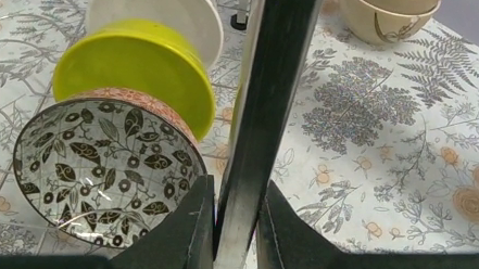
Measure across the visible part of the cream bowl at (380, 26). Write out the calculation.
Real size ≈ 9.1 cm
Edge pixels: (339, 4), (420, 27)
Apparent size = √((420 − 339)² + (27 − 4)²) = 84 px
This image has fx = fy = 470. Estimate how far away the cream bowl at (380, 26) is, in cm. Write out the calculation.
Depth = focal length × real size / apparent size = 470 × 9.1 / 84 = 50.9 cm
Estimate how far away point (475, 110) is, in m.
0.51
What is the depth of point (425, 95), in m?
0.51
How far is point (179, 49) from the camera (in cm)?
31.0
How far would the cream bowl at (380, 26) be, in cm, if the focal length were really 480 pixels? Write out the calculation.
Depth = focal length × real size / apparent size = 480 × 9.1 / 84 = 52.0 cm
